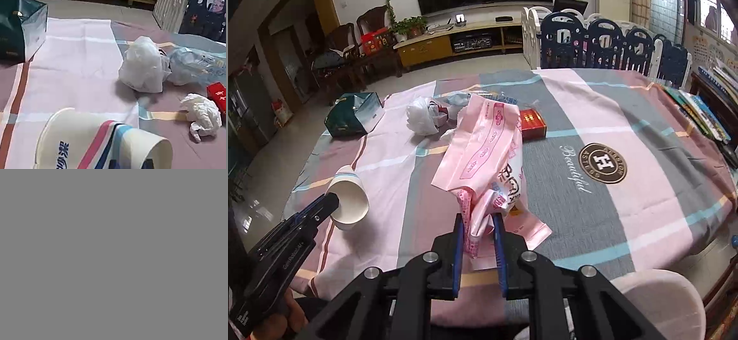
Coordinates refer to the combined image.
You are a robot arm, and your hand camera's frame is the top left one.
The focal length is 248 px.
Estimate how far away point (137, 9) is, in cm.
224.6
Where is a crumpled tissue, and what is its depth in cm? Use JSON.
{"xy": [202, 113], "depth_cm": 28.4}
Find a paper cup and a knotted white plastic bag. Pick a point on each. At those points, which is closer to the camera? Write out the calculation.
Paper cup: at (99, 165), depth ~ 13.0 cm
Knotted white plastic bag: at (143, 67), depth ~ 30.4 cm
Comparison: 13.0 < 30.4
Answer: paper cup
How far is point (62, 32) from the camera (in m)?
0.437
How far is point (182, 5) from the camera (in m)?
1.467
